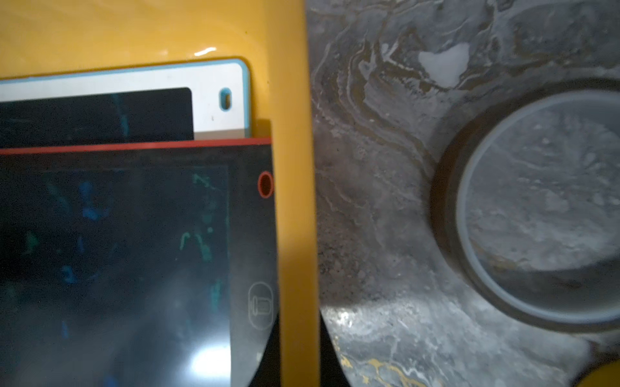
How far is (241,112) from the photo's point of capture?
107 millimetres

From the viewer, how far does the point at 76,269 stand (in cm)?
11.5

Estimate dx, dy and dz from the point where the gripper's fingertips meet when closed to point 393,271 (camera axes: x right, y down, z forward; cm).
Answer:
(4.6, -1.2, 1.4)

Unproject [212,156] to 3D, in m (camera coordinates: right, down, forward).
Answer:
(-0.043, -0.015, 0.106)

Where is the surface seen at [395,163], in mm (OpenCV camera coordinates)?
(46, -12, 106)

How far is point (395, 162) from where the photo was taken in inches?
4.17

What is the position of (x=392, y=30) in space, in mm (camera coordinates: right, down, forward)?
(43, -71, 103)

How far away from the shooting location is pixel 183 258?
10.8 cm

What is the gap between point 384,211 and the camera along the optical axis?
0.108 m

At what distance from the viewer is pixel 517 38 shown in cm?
9.5

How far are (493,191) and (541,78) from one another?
0.049 meters

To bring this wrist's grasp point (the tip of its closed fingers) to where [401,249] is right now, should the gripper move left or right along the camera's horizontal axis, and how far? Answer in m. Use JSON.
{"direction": "right", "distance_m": 0.049}

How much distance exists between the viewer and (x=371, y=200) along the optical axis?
0.109m

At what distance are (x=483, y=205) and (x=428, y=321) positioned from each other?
0.193ft

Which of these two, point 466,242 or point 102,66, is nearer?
point 466,242

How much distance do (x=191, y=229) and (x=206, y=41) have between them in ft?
0.279

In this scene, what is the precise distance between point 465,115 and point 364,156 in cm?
4.8

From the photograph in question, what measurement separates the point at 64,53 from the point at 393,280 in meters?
0.205

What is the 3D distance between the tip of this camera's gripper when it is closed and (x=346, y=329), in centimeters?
3.5

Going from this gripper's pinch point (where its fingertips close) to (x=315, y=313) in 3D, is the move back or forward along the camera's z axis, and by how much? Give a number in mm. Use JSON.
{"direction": "back", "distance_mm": 40}

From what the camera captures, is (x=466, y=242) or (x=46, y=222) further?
(x=46, y=222)

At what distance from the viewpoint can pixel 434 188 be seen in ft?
0.341

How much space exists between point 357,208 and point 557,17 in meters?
0.114

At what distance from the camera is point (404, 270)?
10.8 cm
